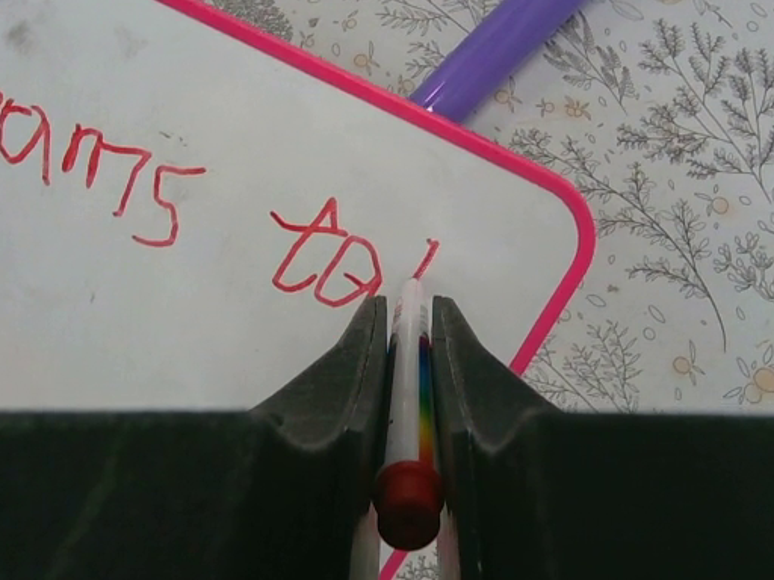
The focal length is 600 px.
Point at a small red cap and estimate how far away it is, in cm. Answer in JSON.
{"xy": [408, 491], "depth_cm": 8.2}
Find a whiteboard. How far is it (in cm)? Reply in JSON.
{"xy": [173, 197], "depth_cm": 20.7}
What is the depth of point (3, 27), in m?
0.197
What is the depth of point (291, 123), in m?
0.195
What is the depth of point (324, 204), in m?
0.200
